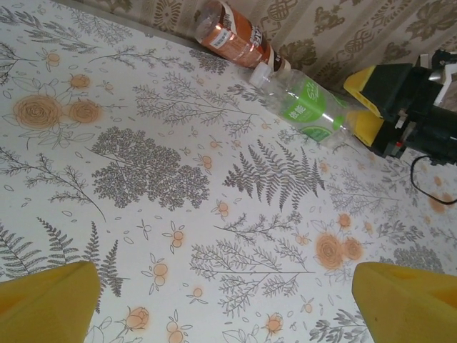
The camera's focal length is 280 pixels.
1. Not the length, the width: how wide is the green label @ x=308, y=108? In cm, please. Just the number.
3.9
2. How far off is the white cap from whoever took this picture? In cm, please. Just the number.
38.1
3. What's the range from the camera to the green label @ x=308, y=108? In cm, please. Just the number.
37.8
